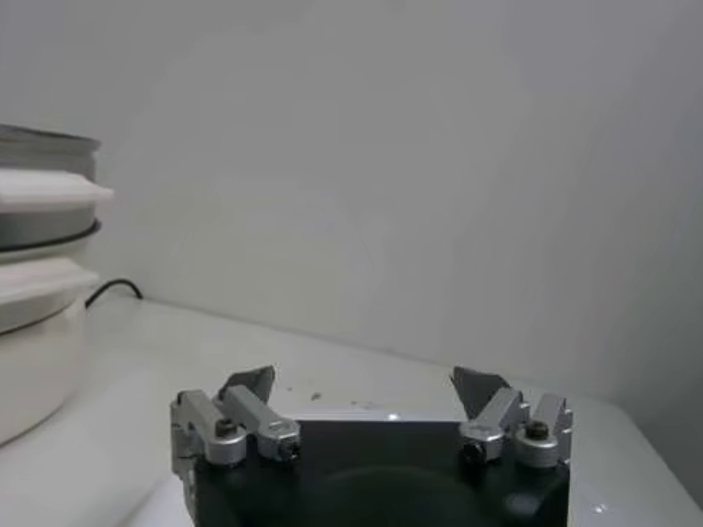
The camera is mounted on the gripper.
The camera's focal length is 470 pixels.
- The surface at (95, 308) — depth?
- Roughly 0.600 metres
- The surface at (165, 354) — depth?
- Roughly 0.506 metres
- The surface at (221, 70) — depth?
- Roughly 0.598 metres
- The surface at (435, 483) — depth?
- Roughly 0.133 metres
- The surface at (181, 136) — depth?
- Roughly 0.625 metres
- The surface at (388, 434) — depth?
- Roughly 0.160 metres
